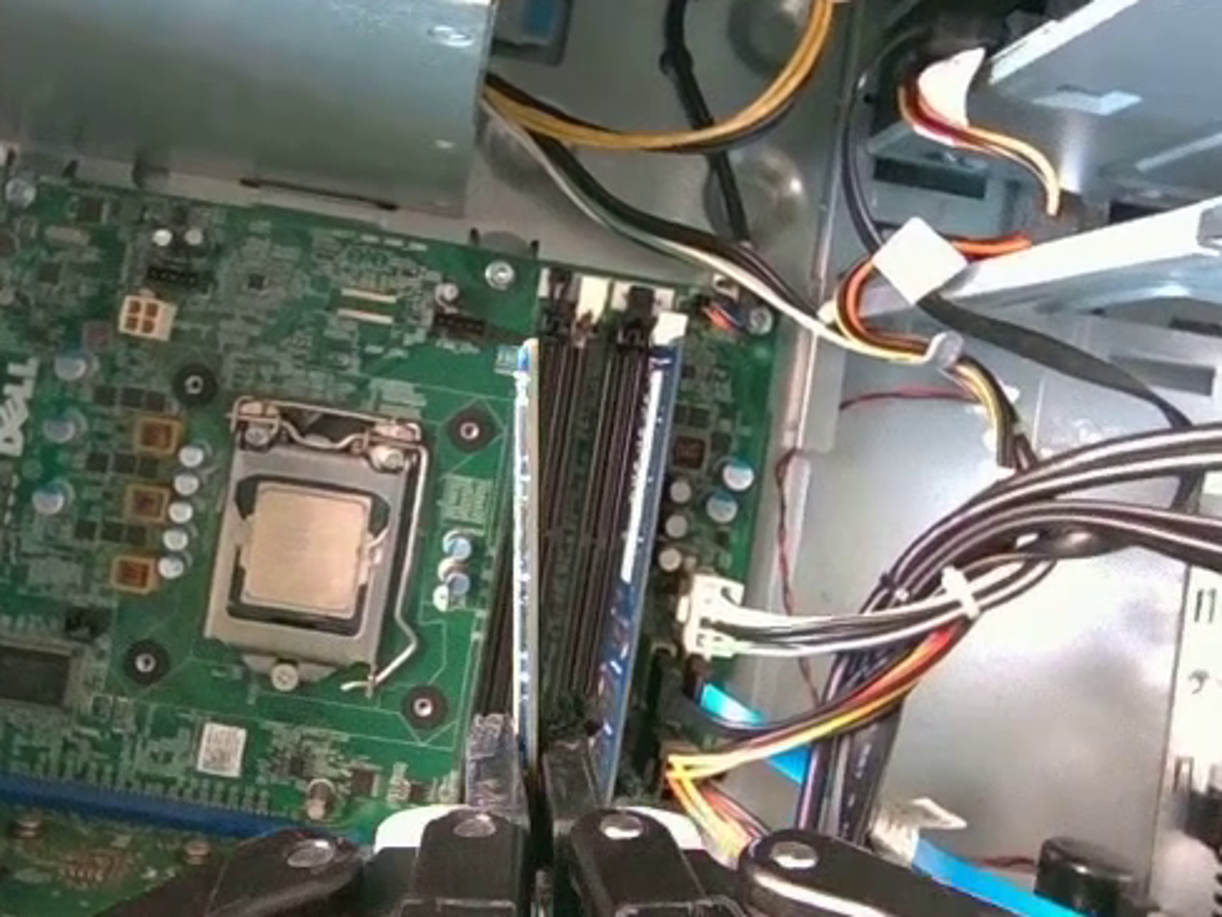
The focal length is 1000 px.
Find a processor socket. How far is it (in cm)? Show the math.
Position in the image: (324, 494)
Opposite edges: (297, 666), (333, 413)
Apparent size = √((333 − 297)² + (666 − 413)²) = 256 px
Actual size ≈ 6.7 cm
Depth = focal length × actual size ÷ apparent size = 1000 × 6.7 ÷ 256 = 26.2 cm
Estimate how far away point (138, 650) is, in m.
0.263
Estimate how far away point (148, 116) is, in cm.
22.3
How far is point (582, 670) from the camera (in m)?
0.262
